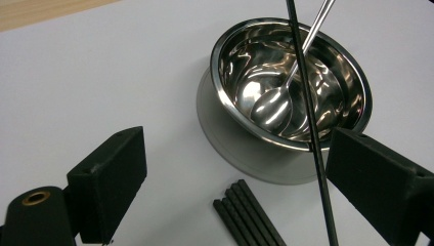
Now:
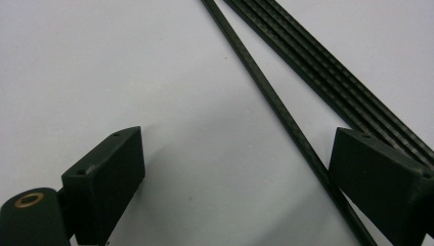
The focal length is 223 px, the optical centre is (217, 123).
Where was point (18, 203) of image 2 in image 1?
on the gripper
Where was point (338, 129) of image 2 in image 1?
on the gripper
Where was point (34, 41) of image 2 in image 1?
out of view
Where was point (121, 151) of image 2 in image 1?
on the gripper
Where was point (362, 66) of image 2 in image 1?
out of view
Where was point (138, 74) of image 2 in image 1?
out of view
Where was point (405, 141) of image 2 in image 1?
out of view
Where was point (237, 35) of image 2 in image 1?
out of view
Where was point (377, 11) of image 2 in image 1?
out of view
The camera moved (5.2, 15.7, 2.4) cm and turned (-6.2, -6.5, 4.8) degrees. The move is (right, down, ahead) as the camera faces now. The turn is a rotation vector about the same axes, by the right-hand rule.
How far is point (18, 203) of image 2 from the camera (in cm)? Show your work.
Same point in image 1: it moves with the camera, so can't triangulate
Depth ≈ 5.5 cm
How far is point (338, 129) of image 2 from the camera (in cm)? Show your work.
Same point in image 1: it moves with the camera, so can't triangulate
Depth ≈ 8.4 cm
